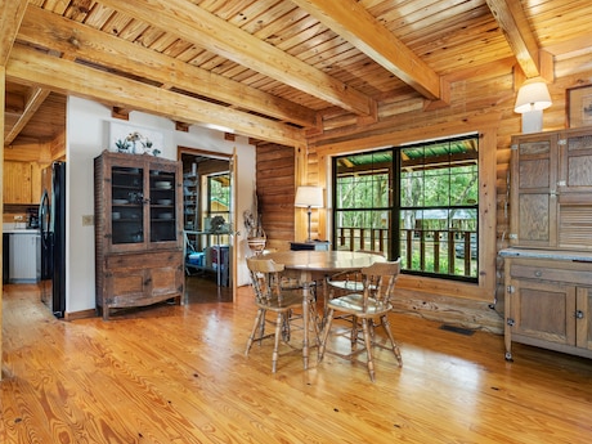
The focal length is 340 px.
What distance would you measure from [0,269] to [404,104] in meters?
4.45

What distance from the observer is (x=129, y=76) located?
3.54 meters

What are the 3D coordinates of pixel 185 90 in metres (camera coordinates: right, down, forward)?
(-1.28, -1.52, 3.84)

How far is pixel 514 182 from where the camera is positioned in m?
3.38

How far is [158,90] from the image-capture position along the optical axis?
355 centimetres

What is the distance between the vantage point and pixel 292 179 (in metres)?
5.80

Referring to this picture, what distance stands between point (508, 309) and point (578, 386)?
0.64m

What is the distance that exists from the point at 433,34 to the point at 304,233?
323 cm

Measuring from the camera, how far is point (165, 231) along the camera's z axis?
450 centimetres

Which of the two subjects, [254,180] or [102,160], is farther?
[254,180]

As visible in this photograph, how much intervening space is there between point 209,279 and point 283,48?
453cm

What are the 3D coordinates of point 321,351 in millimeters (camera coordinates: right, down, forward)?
(191, 1053, 2854)

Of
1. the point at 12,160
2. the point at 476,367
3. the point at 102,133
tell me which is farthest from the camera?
the point at 12,160

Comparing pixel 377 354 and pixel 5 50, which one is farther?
pixel 377 354

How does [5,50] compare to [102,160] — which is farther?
[102,160]

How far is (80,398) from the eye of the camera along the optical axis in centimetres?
218

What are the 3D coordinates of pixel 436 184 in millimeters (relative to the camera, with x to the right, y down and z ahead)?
(1688, -459, 4315)

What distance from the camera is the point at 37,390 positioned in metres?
2.25

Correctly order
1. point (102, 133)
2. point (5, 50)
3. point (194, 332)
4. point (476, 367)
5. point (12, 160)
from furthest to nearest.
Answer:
point (12, 160)
point (102, 133)
point (194, 332)
point (476, 367)
point (5, 50)

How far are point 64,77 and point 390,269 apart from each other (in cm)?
321

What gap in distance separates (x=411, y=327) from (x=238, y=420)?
2.44 meters

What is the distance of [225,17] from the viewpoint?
2.67 meters

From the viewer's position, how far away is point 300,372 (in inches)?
106
